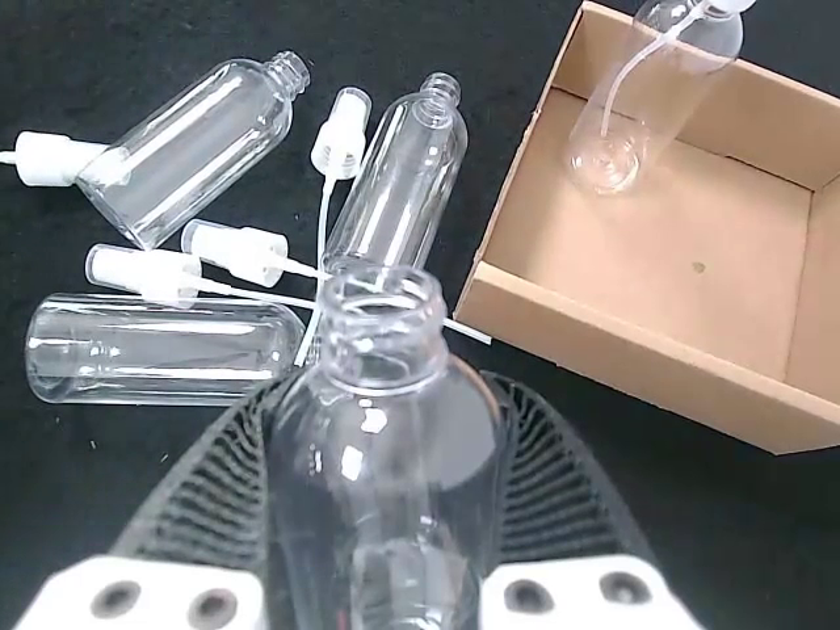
- Work out how long the bottle at pixel column 155, row 177 is.
a: 11.6 cm
b: 22.6 cm
c: 44.3 cm
- a
